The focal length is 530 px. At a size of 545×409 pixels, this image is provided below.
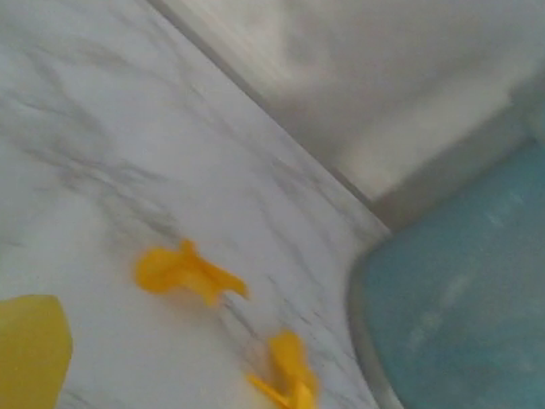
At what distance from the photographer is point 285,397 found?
13.30 inches

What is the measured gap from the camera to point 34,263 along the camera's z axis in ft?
0.92

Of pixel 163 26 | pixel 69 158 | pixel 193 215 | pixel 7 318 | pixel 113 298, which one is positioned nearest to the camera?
pixel 7 318

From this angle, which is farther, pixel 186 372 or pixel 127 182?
pixel 127 182

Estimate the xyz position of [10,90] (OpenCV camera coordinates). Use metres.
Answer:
(-0.154, -0.068, 0.322)

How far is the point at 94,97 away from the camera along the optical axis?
37.0 cm

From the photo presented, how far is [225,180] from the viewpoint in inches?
16.77

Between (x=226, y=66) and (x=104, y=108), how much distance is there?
0.18 meters

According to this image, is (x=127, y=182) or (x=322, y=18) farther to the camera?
(x=322, y=18)

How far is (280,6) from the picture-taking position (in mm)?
486

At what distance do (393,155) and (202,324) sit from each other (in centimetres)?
31.1

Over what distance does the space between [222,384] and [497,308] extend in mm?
187

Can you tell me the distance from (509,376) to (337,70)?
1.028 feet

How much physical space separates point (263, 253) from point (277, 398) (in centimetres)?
11.4

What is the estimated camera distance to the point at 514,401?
36.2 centimetres

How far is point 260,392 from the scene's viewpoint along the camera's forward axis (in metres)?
0.34

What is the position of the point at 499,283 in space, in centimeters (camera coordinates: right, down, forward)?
(15.7, 5.5, 35.3)

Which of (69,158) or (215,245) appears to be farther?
(215,245)

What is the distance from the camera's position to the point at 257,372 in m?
0.35

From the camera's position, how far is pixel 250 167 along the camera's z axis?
460 mm

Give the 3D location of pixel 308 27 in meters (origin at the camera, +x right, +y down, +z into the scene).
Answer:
(0.035, -0.170, 0.493)

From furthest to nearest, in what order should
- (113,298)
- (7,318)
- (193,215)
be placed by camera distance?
(193,215) → (113,298) → (7,318)

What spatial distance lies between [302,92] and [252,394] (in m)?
0.31
